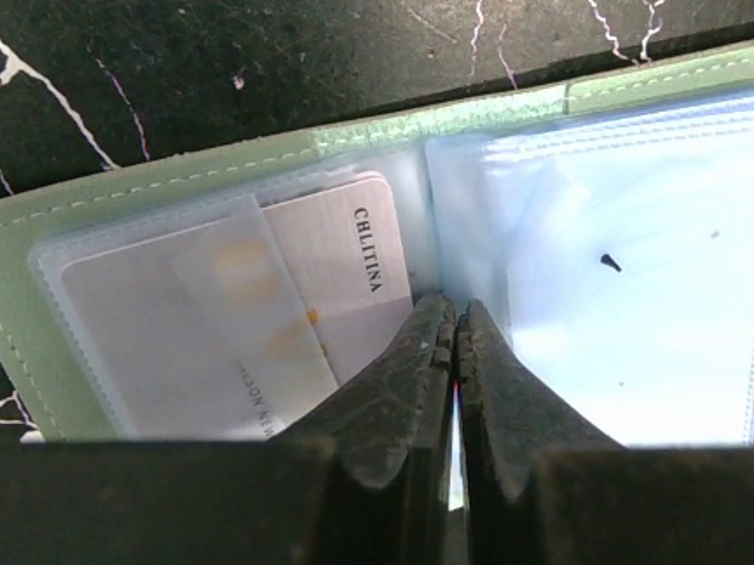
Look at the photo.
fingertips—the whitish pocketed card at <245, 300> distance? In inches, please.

1.6 inches.

